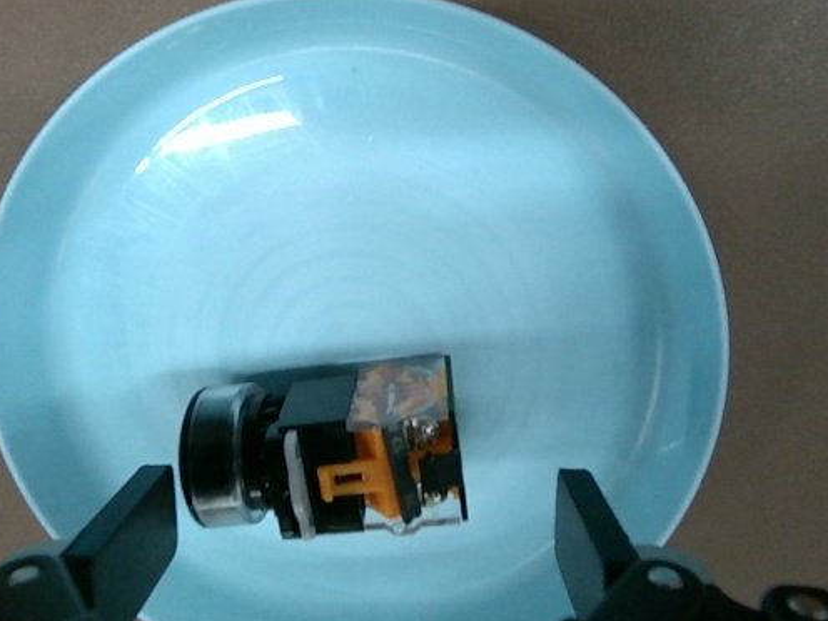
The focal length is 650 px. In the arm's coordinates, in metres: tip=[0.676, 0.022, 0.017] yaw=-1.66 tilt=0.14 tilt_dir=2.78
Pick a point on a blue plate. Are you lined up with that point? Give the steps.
Blue plate: pixel (349, 121)
Where the gripper would land: (372, 459)
Error right in the image ~ -0.001 m
Error up in the image ~ 0.094 m
Image right, in the arm's axes = (cos(yaw), sin(yaw)) = (cos(-1.66), sin(-1.66)) = (-0.089, -0.996)
Image up, in the arm's axes = (-sin(yaw), cos(yaw)) = (0.996, -0.089)
Move = error right * image right + error up * image up = -0.001 * (-0.089, -0.996) + 0.094 * (0.996, -0.089) = (0.094, -0.007) m
Target = tip + move = (0.676, 0.022) + (0.094, -0.007) = (0.770, 0.015) m
Length of the move = sqrt(0.094**2 + (-0.007)**2) = 0.094 m
Lined up (within 0.02 m)? 0.094 >= 0.02, so no
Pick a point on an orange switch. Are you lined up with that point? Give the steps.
Orange switch: pixel (326, 453)
Where the gripper would land: (372, 459)
Error right in the image ~ -0.006 m
Error up in the image ~ 0.025 m
Image right, in the arm's axes = (cos(yaw), sin(yaw)) = (cos(-1.66), sin(-1.66)) = (-0.089, -0.996)
Image up, in the arm's axes = (-sin(yaw), cos(yaw)) = (0.996, -0.089)
Move = error right * image right + error up * image up = -0.006 * (-0.089, -0.996) + 0.025 * (0.996, -0.089) = (0.025, 0.004) m
Target = tip + move = (0.676, 0.022) + (0.025, 0.004) = (0.701, 0.026) m
Length of the move = sqrt(0.025**2 + 0.004**2) = 0.025 m
Lined up (within 0.02 m)? 0.025 >= 0.02, so no
